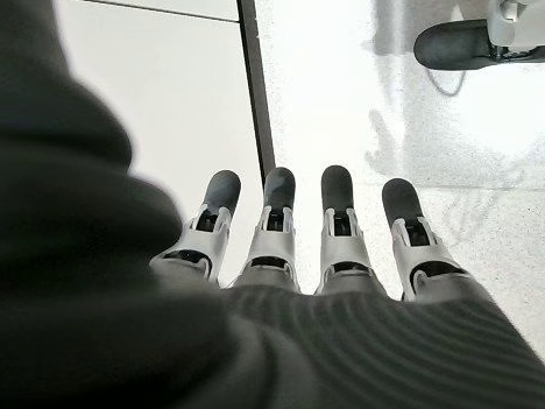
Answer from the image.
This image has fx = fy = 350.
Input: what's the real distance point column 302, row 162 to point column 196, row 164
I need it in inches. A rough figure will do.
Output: roughly 9 in
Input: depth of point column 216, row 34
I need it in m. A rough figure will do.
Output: Around 0.48 m.
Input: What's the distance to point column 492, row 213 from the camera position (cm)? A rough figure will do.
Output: It's roughly 51 cm from the lens.
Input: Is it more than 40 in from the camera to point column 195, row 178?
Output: Nope.
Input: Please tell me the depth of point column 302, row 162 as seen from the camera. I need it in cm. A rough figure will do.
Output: Close to 64 cm.
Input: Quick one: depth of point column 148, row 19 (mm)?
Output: Somewhere near 381 mm.
